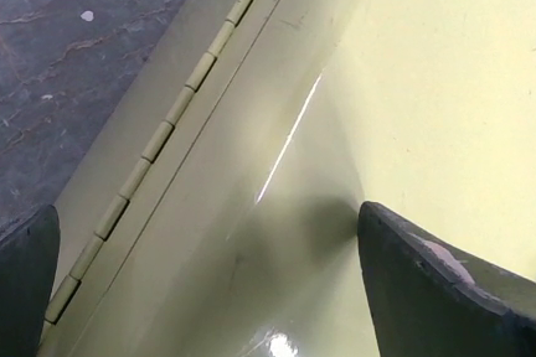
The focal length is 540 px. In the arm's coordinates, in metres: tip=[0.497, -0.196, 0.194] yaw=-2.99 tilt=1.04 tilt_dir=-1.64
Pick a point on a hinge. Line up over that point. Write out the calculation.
Hinge: at (195, 83)
Going straight down, the gripper lands at: (206, 216)
Gap right in the picture ≈ -0.005 m
Gap up in the picture ≈ 0.036 m
Picture right, in the arm's axes = (cos(yaw), sin(yaw)) = (cos(-2.99), sin(-2.99)) = (-0.989, -0.151)
Picture up, in the arm's axes = (-sin(yaw), cos(yaw)) = (0.151, -0.989)
Move = gap right × picture right + gap up × picture up = -0.005 × (-0.989, -0.151) + 0.036 × (0.151, -0.989) = (0.010, -0.035) m
Target = tip + move = (0.497, -0.196) + (0.010, -0.035) = (0.507, -0.231) m
Length of the move = √(0.010² + (-0.035)²) = 0.036 m
Lined up before the move (within 0.02 m)? 0.036 ≥ 0.02, so no
